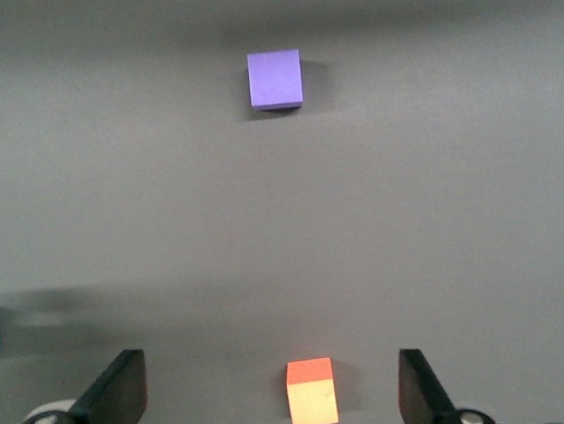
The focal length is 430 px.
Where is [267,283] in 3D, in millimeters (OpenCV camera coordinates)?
(-20, 100, 604)

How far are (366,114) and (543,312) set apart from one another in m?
0.373

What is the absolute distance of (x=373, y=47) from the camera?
55.4 cm

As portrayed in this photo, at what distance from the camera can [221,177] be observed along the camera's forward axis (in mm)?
585

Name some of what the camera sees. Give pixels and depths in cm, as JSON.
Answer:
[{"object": "orange block", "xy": [312, 393], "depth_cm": 56.1}, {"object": "purple block", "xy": [275, 78], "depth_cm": 51.5}]

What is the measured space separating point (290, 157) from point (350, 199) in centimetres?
9.8

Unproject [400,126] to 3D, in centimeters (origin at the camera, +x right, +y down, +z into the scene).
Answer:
(15.7, -11.2, 56.7)

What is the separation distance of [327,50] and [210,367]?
18.37 inches

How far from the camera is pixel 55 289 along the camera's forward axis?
0.616 metres

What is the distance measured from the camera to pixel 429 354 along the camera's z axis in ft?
2.001

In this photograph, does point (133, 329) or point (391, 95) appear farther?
point (133, 329)

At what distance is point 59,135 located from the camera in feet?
1.920

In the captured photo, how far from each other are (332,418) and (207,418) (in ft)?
0.633

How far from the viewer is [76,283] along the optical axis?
614 mm

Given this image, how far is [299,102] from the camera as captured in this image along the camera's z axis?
521mm

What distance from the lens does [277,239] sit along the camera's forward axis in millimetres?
594

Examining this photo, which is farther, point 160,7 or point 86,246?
point 86,246
